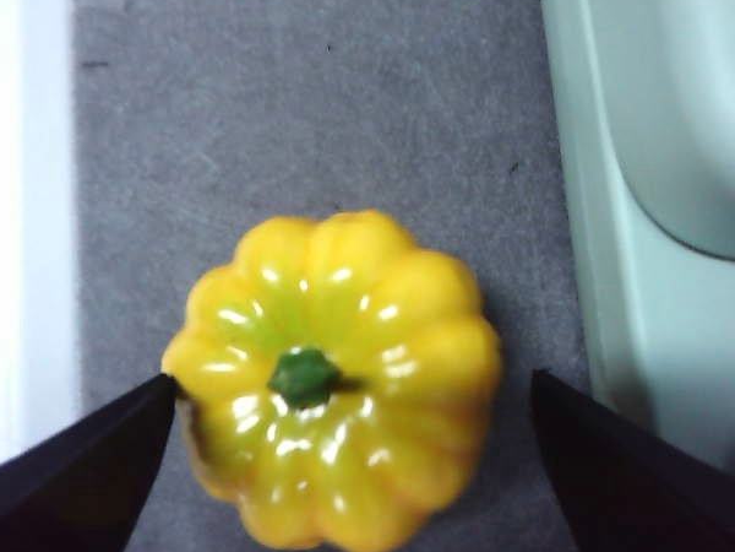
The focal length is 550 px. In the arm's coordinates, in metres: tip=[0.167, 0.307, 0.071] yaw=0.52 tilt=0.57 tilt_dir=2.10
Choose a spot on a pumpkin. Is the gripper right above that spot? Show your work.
Pumpkin: at (335, 377)
Where the gripper would land: (357, 391)
Error right in the image ≈ -0.005 m
Error up in the image ≈ 0.004 m
Image right, in the arm's axes = (cos(yaw), sin(yaw)) = (cos(0.52), sin(0.52)) = (0.868, 0.497)
Image up, in the arm's axes = (-sin(yaw), cos(yaw)) = (-0.497, 0.868)
Move = error right · image right + error up · image up = -0.005 · (0.868, 0.497) + 0.004 · (-0.497, 0.868) = (-0.006, 0.001) m
New position = tip + move = (0.167, 0.307) + (-0.006, 0.001) = (0.161, 0.308) m
Distance to move = √((-0.006)² + 0.001²) = 0.006 m
Lined up (within 0.02 m)? 0.006 < 0.02, so yes
